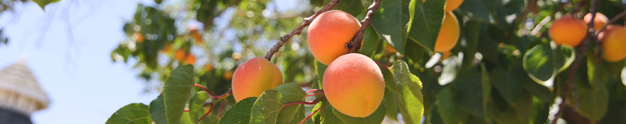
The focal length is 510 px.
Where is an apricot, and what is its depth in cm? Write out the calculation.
Location: (354, 85)
Opposite edges: (335, 59), (373, 112)
Size in the image = sqrt((373 - 335)^2 + (112 - 59)^2) = 65 px
Real size ≈ 4.3 cm
Depth = focal length * real size / size in the image = 510 * 4.3 / 65 = 33.7 cm
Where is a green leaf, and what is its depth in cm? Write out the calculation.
Location: (547, 61)
Opposite edges: (524, 68), (574, 52)
Size in the image = sqrt((574 - 524)^2 + (68 - 52)^2) = 52 px
Real size ≈ 6.2 cm
Depth = focal length * real size / size in the image = 510 * 6.2 / 52 = 60.8 cm
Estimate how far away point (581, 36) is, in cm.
68.0
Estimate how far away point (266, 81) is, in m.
0.42
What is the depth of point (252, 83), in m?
0.42
